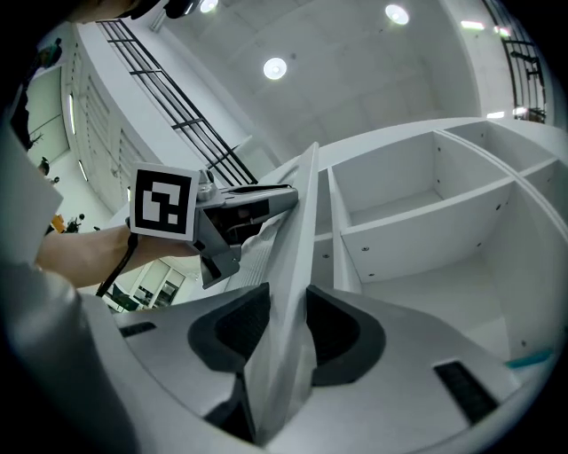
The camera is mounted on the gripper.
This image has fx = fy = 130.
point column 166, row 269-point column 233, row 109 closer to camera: point column 233, row 109
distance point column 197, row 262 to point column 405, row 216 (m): 5.0
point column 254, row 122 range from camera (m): 3.1
